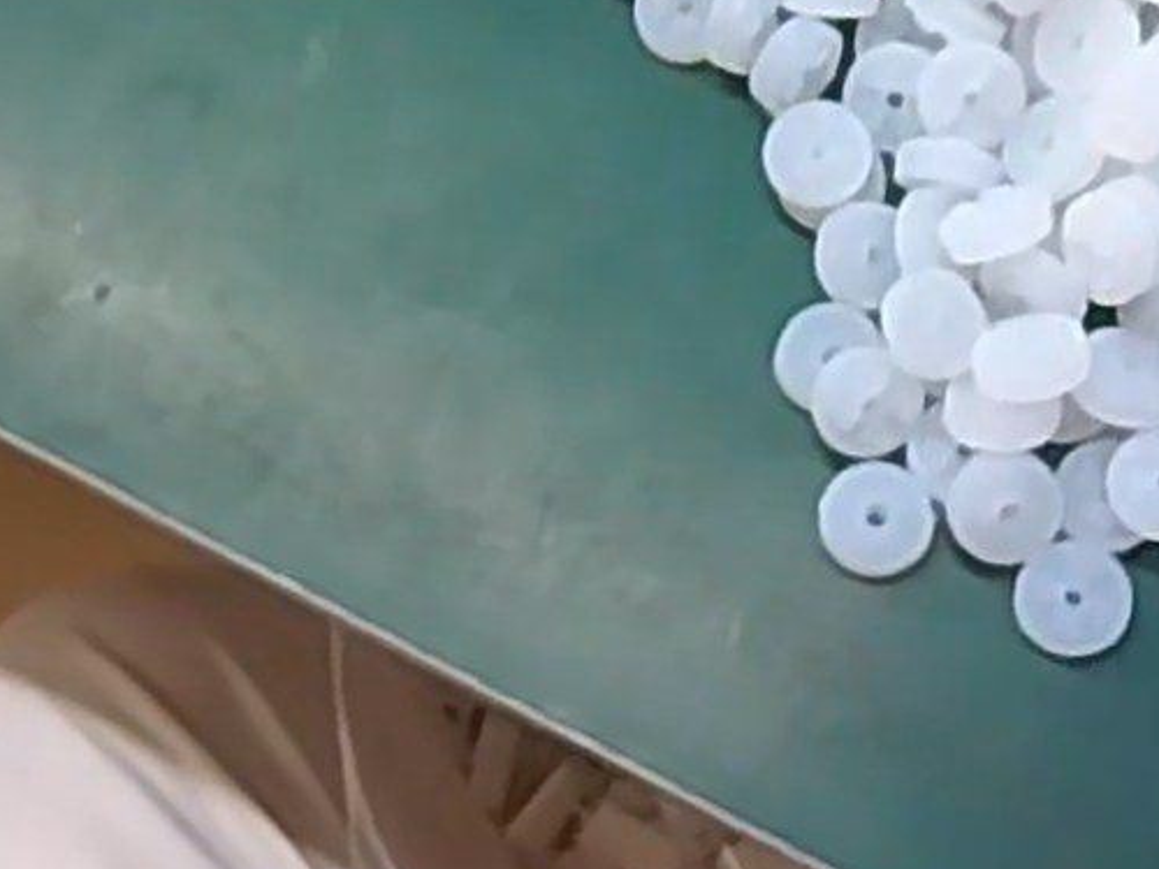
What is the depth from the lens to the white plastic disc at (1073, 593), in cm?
32.4
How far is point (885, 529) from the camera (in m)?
0.326
